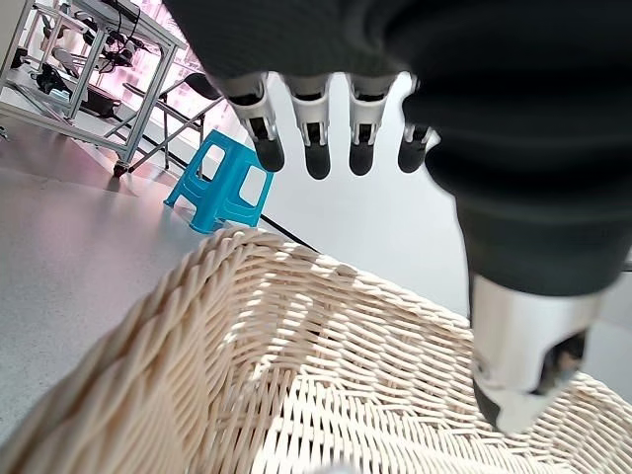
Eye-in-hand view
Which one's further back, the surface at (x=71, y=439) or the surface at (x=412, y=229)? The surface at (x=412, y=229) is farther.
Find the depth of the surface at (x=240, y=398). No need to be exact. It's roughly 18 cm from the lens.
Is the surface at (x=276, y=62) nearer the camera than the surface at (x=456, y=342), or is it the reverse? The surface at (x=276, y=62) is nearer the lens.
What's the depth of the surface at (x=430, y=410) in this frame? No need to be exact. It's about 22 cm away.
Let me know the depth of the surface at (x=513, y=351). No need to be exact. The camera is 8 cm from the surface at (x=513, y=351).
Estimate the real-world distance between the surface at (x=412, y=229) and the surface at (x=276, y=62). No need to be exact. Roughly 182 cm.
